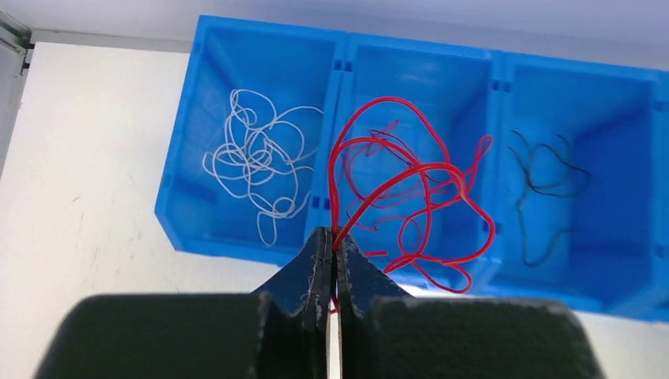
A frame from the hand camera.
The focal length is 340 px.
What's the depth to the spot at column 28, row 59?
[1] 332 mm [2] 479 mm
[2] 479 mm
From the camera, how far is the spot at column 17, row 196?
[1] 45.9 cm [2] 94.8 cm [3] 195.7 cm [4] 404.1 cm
[1] 45.9 cm
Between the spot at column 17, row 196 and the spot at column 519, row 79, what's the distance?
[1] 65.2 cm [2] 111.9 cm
[1] 65.2 cm
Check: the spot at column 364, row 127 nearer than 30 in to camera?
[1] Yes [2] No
[1] Yes
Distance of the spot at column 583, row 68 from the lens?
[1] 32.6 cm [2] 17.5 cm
[1] 32.6 cm
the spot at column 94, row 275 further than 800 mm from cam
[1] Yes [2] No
[2] No
